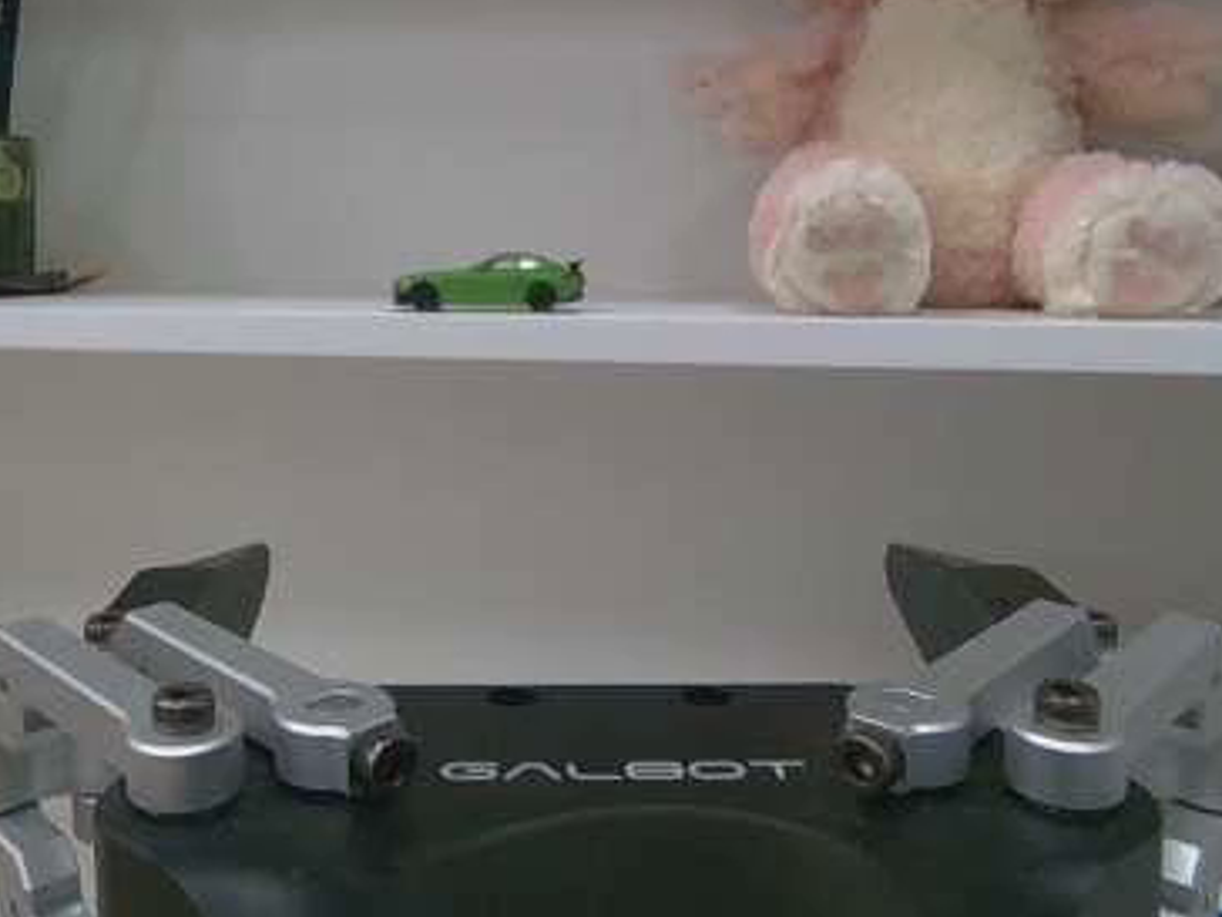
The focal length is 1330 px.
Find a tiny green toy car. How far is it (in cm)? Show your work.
Pixel: (511, 280)
Edge pixels: (397, 282), (582, 282)
Size in the image = 582 - 397 = 185 px
Real size ≈ 7.8 cm
Depth = focal length * real size / size in the image = 1330 * 7.8 / 185 = 56.1 cm
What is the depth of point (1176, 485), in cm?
70.1
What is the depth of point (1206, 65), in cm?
57.9
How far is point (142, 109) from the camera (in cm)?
83.1
